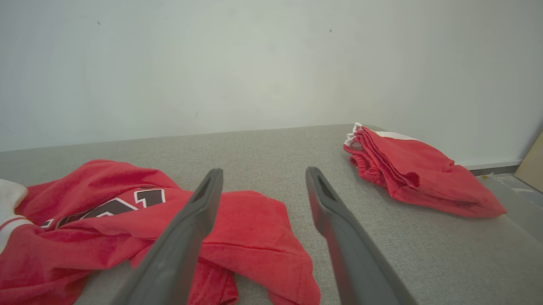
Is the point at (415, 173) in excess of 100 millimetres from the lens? Yes.
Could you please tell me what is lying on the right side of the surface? It is a folded piece of red fabric with some white trim, which looks like a garment.
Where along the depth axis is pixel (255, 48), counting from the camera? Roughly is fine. About 540 millimetres from the camera.
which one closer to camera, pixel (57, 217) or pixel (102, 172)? Pretty sure it's pixel (57, 217).
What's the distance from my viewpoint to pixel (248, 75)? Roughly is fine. Pixel (248, 75) sits about 572 millimetres away.
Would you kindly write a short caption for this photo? A gripper reaches over a grey surface where red clothing lies in front of a plain pale wall.
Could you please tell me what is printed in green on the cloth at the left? The printed marking on the cloth at the left is actually black and white rather than green.
